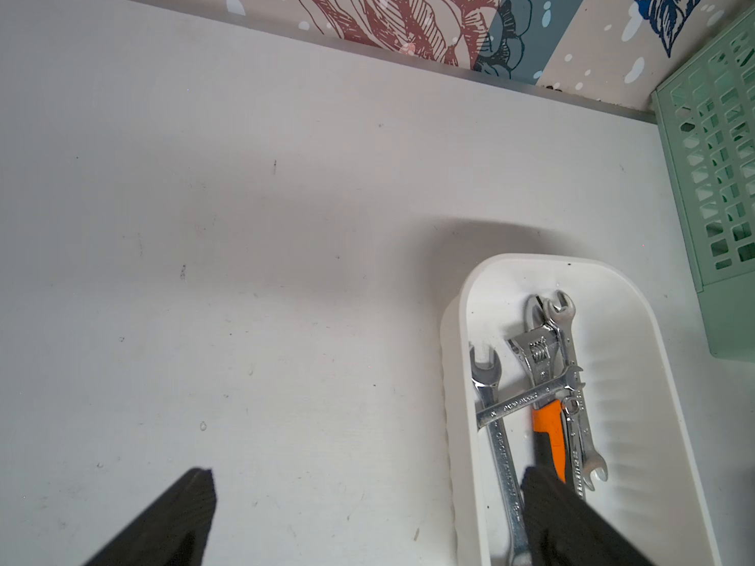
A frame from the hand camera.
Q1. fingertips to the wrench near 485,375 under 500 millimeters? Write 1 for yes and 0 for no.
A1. 1

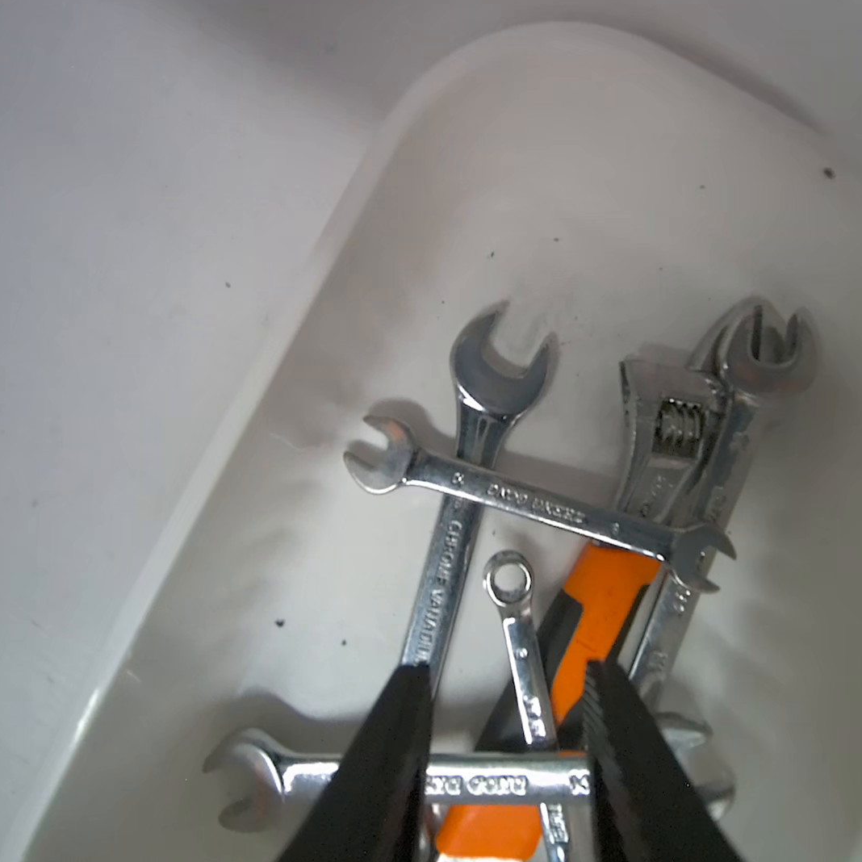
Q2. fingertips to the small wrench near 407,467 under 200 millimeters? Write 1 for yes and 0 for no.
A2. 1

